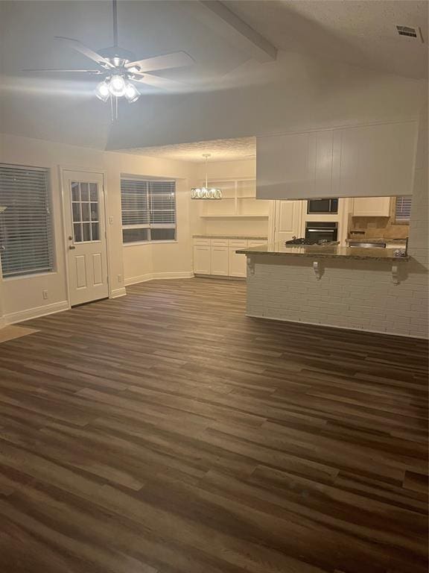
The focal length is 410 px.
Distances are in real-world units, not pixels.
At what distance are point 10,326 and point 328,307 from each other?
413 centimetres

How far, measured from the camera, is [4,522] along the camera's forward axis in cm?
197

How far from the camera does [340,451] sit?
2.52 meters

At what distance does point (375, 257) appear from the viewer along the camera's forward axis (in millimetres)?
4598

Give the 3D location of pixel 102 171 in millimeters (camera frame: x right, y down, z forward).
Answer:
(-1852, -1901, 6715)

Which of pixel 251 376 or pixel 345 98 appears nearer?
pixel 251 376

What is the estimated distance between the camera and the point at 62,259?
6.12 m

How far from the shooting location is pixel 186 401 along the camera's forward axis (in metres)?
3.18

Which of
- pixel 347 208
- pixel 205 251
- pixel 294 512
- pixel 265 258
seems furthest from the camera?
pixel 205 251

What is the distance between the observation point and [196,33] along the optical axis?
421 cm

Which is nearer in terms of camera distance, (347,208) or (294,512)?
(294,512)

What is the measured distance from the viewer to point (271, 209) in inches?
296

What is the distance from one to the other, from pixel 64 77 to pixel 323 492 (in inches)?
192

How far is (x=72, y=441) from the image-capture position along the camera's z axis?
2.65 meters

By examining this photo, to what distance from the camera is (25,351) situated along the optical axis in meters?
4.38

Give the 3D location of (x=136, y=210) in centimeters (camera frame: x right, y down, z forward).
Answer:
(-162, -157, 845)

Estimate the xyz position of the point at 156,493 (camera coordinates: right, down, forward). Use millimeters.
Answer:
(-307, 1098, 2160)

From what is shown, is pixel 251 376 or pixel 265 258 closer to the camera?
pixel 251 376

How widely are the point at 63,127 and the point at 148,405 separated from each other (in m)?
4.40

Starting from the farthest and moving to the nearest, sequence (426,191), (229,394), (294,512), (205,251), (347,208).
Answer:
(205,251) → (347,208) → (426,191) → (229,394) → (294,512)

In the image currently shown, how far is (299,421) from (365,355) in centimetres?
163

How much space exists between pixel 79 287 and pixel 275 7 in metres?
4.71

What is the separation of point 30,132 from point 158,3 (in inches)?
108
